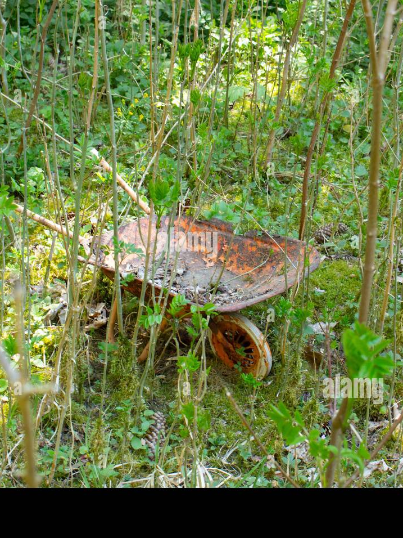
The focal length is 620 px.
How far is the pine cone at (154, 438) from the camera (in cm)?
284.4
